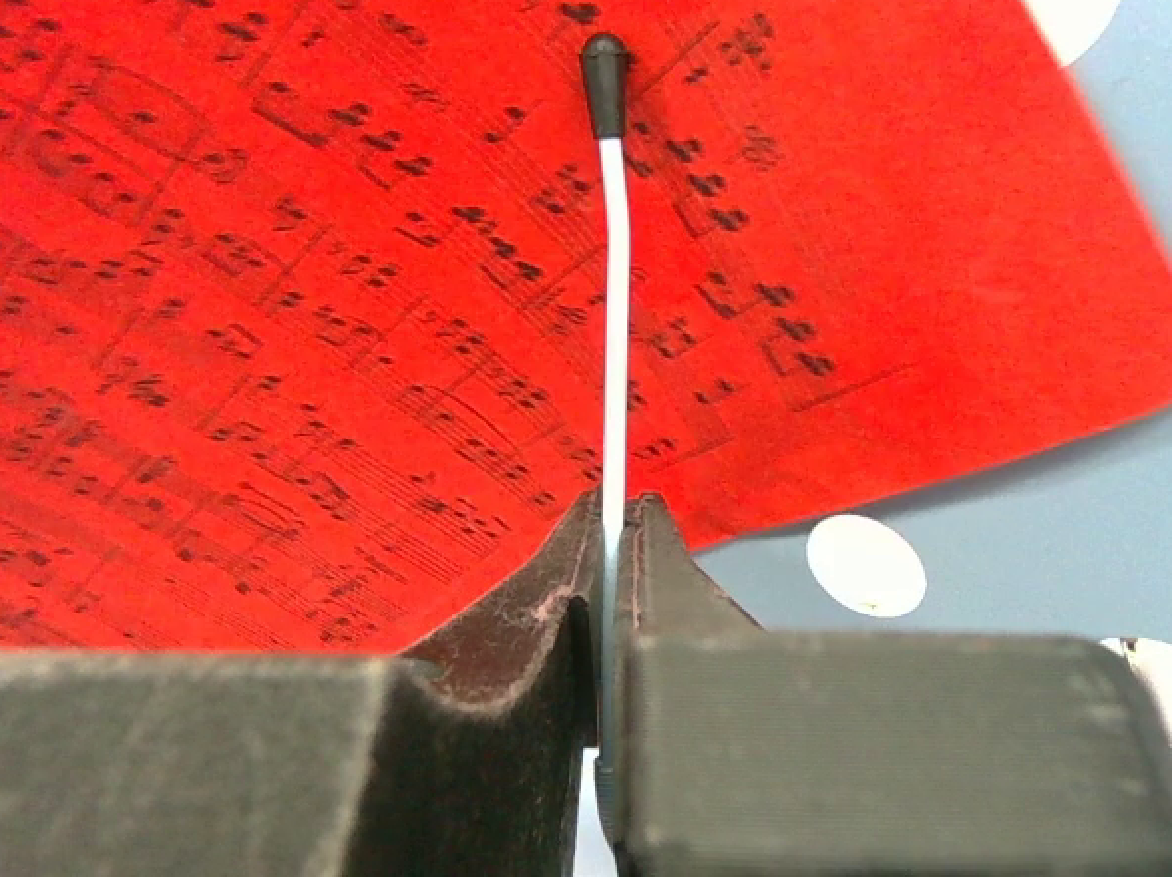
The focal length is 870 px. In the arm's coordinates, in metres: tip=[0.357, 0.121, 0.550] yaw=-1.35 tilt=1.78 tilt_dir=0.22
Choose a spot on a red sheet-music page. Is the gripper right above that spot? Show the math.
Red sheet-music page: at (213, 221)
Where the gripper would land: (614, 510)
Gap right in the image: about -0.068 m
Gap up in the image: about 0.027 m
Image right, in the arm's axes = (cos(yaw), sin(yaw)) = (cos(-1.35), sin(-1.35)) = (0.219, -0.976)
Image up, in the arm's axes = (-sin(yaw), cos(yaw)) = (0.976, 0.219)
Move = gap right * image right + gap up * image up = -0.068 * (0.219, -0.976) + 0.027 * (0.976, 0.219) = (0.011, 0.072) m
New position = tip + move = (0.357, 0.121) + (0.011, 0.072) = (0.368, 0.193) m
Length of the move = sqrt(0.011^2 + 0.072^2) = 0.073 m
Lined up (within 0.02 m)? 0.073 >= 0.02, so no
